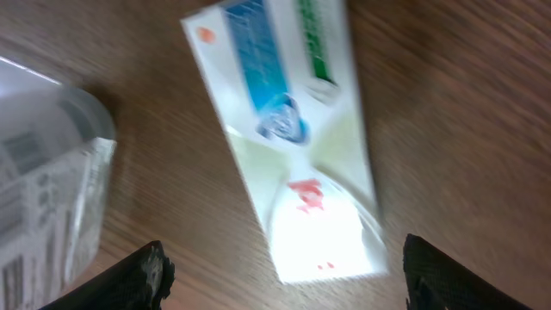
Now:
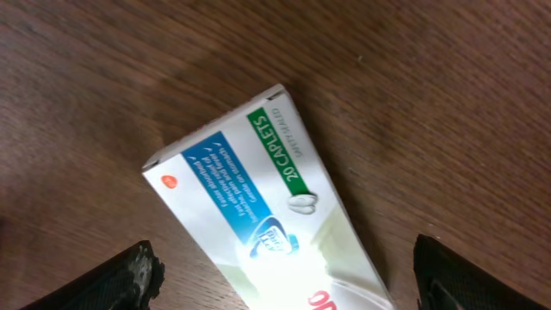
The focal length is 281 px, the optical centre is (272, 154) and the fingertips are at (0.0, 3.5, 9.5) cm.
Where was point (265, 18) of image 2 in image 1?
out of view
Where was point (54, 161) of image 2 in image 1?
[158, 41]
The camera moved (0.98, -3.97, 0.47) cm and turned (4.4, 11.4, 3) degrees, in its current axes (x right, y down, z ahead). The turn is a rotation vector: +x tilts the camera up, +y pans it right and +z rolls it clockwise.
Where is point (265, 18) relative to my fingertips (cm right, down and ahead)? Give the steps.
Same point in image 1: out of view, so can't triangulate
Depth ≈ 9.7 cm
Right of the camera = (x - centre x) · depth / focal length = (265 - 272) · 9.7 / 281 = -0.2 cm
Down from the camera = (y - centre y) · depth / focal length = (18 - 154) · 9.7 / 281 = -4.7 cm
Offset = (right, down, depth) - fingertips = (-0.2, -4.7, 9.7) - (0.0, 3.5, 9.5) = (-0.2, -8.2, 0.2) cm
Between the fingers? no
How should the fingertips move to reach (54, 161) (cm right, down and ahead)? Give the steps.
Same point in image 1: (158, 41)
Lens distortion: small
Corrected for the turn = (158, 41) rotated by (-4.4, -11.4, -3) degrees = (85, 63)
Parallax in y = 63 - 161 = -98 px
Pixels from centre = 63 - 154 = -91 px
Depth = (focal length · move down - pixels from centre · move ahead) / parallax = (281 · (-3.97) - (-91) · 0.47) / (-98) = (-1115.57 - (-42.77)) / (-98) = -1072.8 / (-98) = 10.9 cm
Right of the camera ≈ -8.6 cm
Down from the camera ≈ 0.3 cm
Offset = (right, down, depth) - fingertips = (-8.6, 0.3, 10.9) - (0.0, 3.5, 9.5) = (-8.6, -3.2, 1.4) cm
Between the fingers? no
